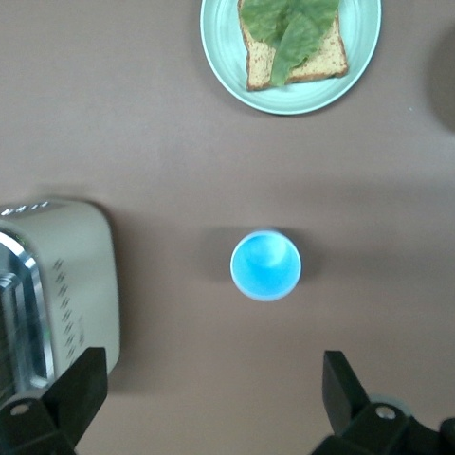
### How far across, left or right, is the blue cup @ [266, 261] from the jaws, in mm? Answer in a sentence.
The off-center distance of the blue cup @ [266, 261] from the gripper centerline is 46 mm right.

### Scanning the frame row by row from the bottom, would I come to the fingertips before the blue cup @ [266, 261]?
Yes.

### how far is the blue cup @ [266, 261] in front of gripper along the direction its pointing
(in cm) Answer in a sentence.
The axial distance from the jaws to the blue cup @ [266, 261] is 31.9 cm.

